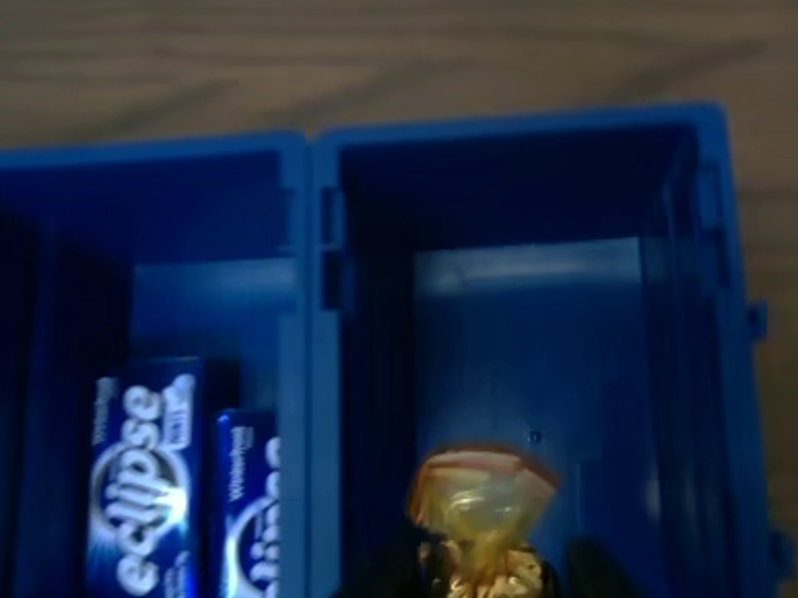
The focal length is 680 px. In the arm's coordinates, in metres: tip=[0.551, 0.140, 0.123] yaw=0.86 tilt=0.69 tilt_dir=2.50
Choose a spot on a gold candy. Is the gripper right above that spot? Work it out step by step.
Gold candy: pixel (485, 541)
Spot straight below the gripper: (501, 537)
Offset right in the picture ≈ -0.001 m
Offset up in the picture ≈ 0.002 m
Picture right, in the arm's axes = (cos(yaw), sin(yaw)) = (cos(0.86), sin(0.86)) = (0.652, 0.758)
Picture up, in the arm's axes = (-sin(yaw), cos(yaw)) = (-0.758, 0.652)
Move = offset right · picture right + offset up · picture up = -0.001 · (0.652, 0.758) + 0.002 · (-0.758, 0.652) = (-0.002, 0.001) m
Goal = tip + move = (0.551, 0.140) + (-0.002, 0.001) = (0.549, 0.141) m
Distance to move = √((-0.002)² + 0.001²) = 0.002 m
Lined up (within 0.02 m)? 0.002 < 0.02, so yes
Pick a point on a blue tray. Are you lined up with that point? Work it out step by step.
Blue tray: pixel (322, 262)
Spot straight below the gripper: (501, 537)
Offset right in the picture ≈ -0.046 m
Offset up in the picture ≈ 0.055 m
Picture right, in the arm's axes = (cos(yaw), sin(yaw)) = (cos(0.86), sin(0.86)) = (0.652, 0.758)
Picture up, in the arm's axes = (-sin(yaw), cos(yaw)) = (-0.758, 0.652)
Move = offset right · picture right + offset up · picture up = -0.046 · (0.652, 0.758) + 0.055 · (-0.758, 0.652) = (-0.072, 0.001) m
Goal = tip + move = (0.551, 0.140) + (-0.072, 0.001) = (0.479, 0.141) m
Distance to move = √((-0.072)² + 0.001²) = 0.072 m
Lined up (within 0.02 m)? 0.072 ≥ 0.02, so no
